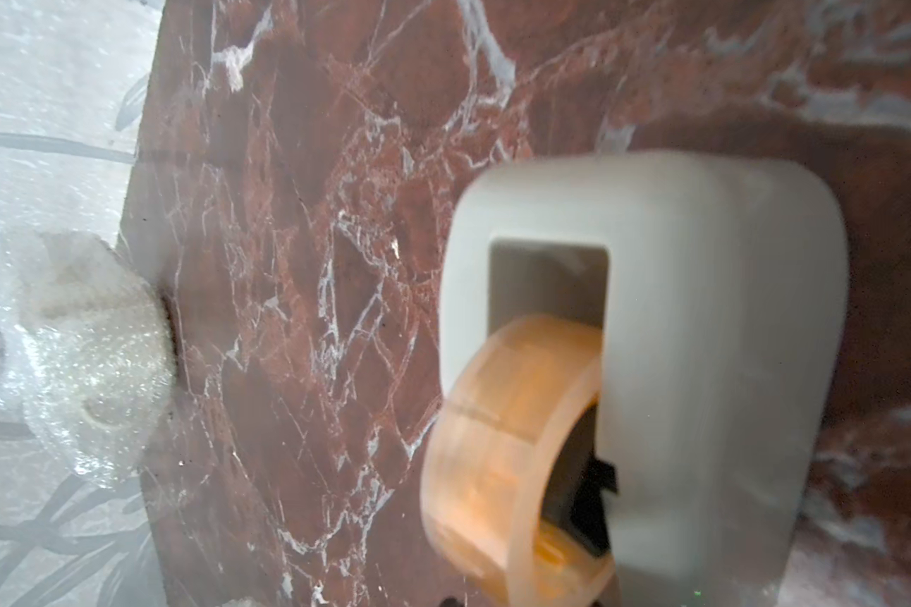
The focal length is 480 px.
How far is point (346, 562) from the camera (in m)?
0.248
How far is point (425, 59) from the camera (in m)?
0.152
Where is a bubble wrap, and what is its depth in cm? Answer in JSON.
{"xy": [87, 378], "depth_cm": 38.3}
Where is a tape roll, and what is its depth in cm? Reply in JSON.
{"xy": [529, 384], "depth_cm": 6.7}
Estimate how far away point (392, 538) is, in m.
0.211
